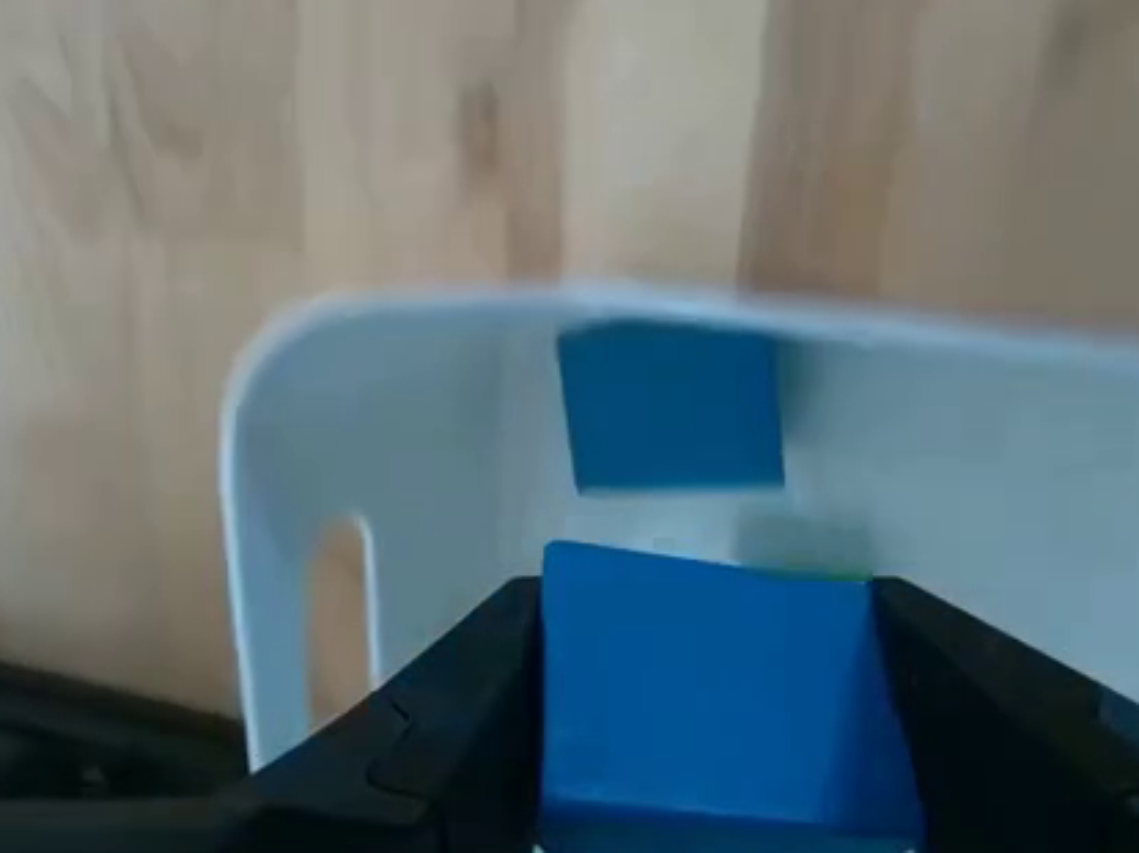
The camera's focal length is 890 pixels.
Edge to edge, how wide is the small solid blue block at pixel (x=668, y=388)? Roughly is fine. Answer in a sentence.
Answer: The width across the small solid blue block at pixel (x=668, y=388) works out to 4 centimeters.
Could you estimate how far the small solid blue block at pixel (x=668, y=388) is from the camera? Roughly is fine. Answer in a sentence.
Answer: Relative to the camera, the small solid blue block at pixel (x=668, y=388) sits at a depth of 16 centimeters.
